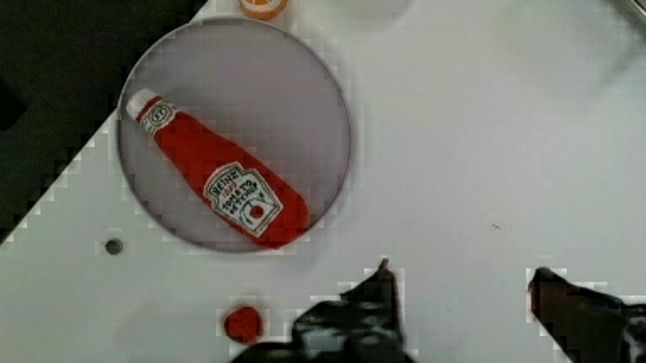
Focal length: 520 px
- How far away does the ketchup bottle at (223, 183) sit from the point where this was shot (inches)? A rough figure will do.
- Around 20 inches.
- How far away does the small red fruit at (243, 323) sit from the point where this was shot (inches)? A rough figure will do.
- Around 22 inches.
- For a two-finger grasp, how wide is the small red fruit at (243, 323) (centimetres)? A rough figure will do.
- It measures about 4 centimetres.
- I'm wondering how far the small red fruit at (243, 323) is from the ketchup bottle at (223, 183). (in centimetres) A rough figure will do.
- About 16 centimetres, straight-line.
